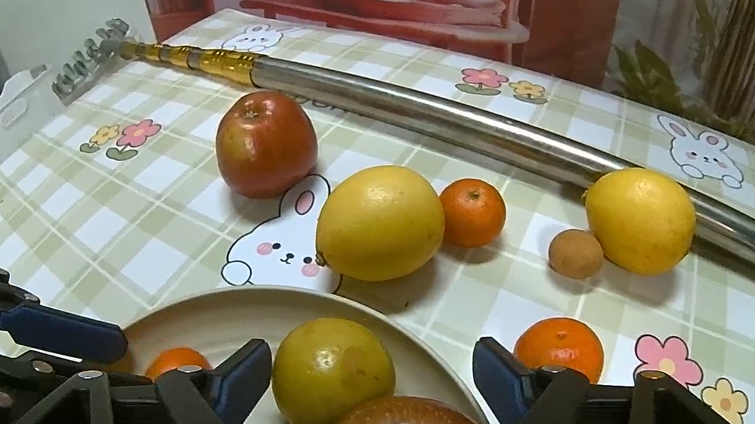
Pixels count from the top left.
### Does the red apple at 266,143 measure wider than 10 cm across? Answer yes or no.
No

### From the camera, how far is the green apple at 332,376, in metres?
Approximately 0.149 m.

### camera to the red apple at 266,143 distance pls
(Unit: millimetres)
Depth: 243 mm.

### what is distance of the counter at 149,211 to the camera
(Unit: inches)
10.9 in.

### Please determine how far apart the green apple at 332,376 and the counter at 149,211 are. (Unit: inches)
The distance is about 7.8 in.

